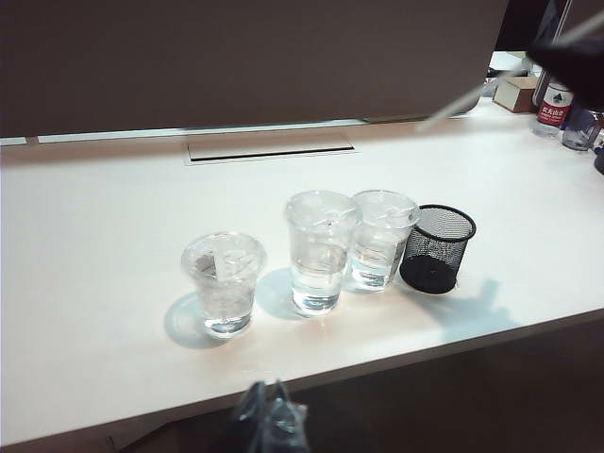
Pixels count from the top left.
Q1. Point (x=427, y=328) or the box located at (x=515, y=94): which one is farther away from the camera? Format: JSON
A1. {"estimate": "box located at (x=515, y=94)"}

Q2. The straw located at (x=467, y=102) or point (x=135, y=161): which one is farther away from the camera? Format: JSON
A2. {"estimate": "straw located at (x=467, y=102)"}

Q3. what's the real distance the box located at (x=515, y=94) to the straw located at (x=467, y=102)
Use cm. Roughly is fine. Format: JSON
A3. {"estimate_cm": 18}

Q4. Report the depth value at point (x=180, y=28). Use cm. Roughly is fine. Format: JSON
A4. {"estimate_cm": 87}

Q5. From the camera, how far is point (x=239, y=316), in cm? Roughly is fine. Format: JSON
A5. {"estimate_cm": 51}

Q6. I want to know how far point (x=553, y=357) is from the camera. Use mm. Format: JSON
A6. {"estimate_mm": 1441}

